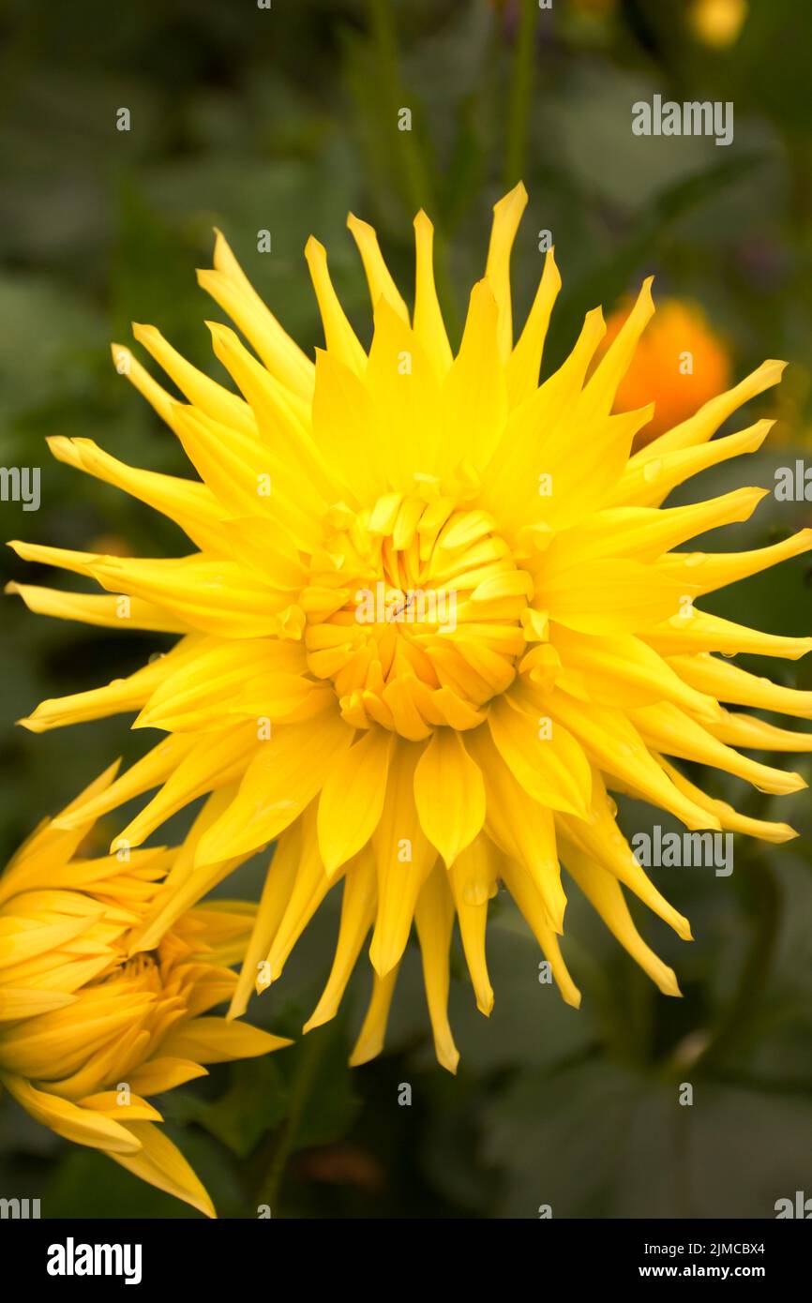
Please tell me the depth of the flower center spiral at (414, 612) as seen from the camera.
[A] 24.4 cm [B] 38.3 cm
[B] 38.3 cm
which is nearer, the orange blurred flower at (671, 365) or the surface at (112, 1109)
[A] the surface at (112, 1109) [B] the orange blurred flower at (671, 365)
[A] the surface at (112, 1109)
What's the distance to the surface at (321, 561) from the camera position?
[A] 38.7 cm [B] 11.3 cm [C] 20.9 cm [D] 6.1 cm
[A] 38.7 cm
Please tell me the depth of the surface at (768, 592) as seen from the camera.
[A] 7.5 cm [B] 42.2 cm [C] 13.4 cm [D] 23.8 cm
[B] 42.2 cm
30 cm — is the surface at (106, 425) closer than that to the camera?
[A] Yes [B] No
[B] No
